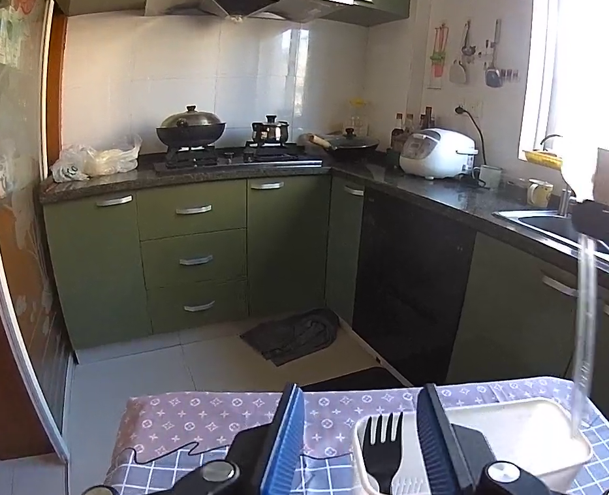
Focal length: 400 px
**What distance separates point (282, 26) from the camera?**
2.03 meters.

**Which of point (478, 285) and point (57, 346) is at the front, depth-wise?**
Point (478, 285).

**Give the pixel coordinates of a white utensil caddy.**
(519, 446)

